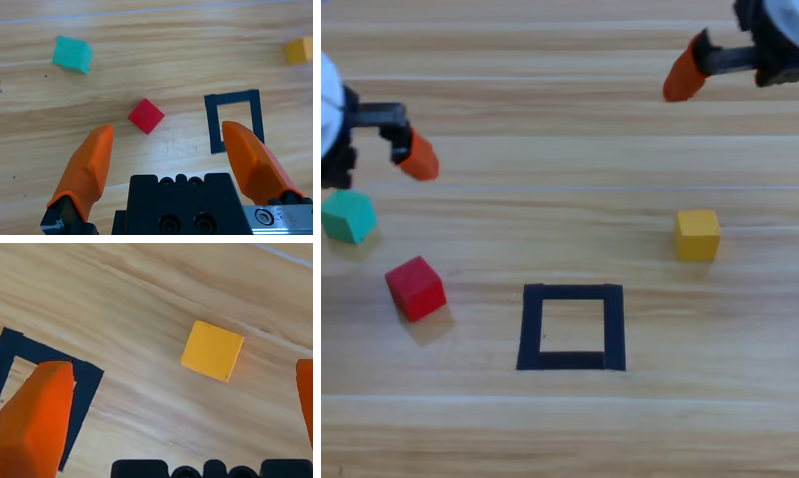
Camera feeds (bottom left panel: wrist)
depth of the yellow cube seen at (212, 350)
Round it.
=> 31 cm
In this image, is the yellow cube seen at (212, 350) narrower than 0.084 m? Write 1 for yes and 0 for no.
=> 1
